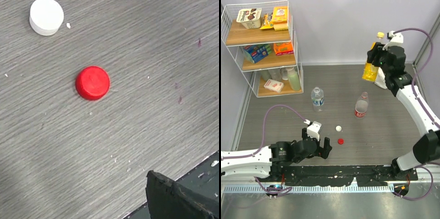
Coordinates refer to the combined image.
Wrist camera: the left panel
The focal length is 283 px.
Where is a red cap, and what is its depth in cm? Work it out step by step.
Pixel: (92, 82)
Edge pixels: (75, 83), (110, 83)
Span in pixels = 110 - 75 = 35 px
Actual span ≈ 3.4 cm
Distance from the camera = focal length × actual span / span in pixels = 283 × 3.4 / 35 = 27.5 cm
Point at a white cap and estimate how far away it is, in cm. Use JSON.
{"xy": [46, 16], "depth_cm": 25.8}
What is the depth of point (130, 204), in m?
0.274
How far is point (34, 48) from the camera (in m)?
0.265
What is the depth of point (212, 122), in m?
0.306
